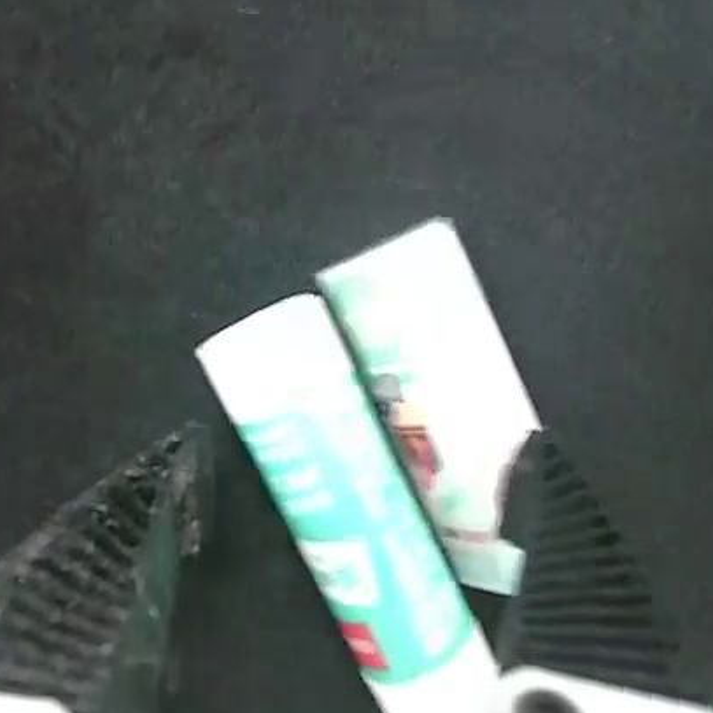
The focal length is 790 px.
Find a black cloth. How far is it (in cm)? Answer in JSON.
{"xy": [28, 160], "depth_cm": 14.1}
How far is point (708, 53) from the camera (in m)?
0.156
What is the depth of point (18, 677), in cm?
8.4
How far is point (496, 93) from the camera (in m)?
0.151
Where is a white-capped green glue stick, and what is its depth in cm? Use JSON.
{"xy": [277, 367], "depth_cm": 13.0}
